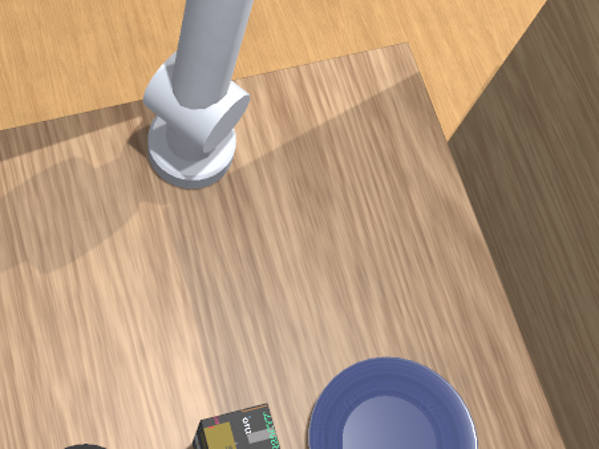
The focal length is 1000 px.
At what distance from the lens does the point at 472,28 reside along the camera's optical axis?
1.99 meters

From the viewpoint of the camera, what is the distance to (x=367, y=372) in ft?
3.58

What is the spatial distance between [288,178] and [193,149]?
5.27 inches

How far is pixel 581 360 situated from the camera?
1448 millimetres

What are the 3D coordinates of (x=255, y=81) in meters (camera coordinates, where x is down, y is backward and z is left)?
(-0.173, -1.206, 0.053)

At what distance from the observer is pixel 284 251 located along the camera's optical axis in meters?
1.14

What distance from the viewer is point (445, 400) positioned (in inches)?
43.07

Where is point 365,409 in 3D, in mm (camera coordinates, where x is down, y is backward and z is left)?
(198, -1090, -70)

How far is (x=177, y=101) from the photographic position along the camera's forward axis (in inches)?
39.62

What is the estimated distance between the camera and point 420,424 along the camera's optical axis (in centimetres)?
109.4

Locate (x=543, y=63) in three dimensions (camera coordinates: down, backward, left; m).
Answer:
(-0.211, -1.339, -0.318)

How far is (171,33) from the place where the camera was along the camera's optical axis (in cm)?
188.8

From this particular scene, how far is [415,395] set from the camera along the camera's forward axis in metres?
1.10
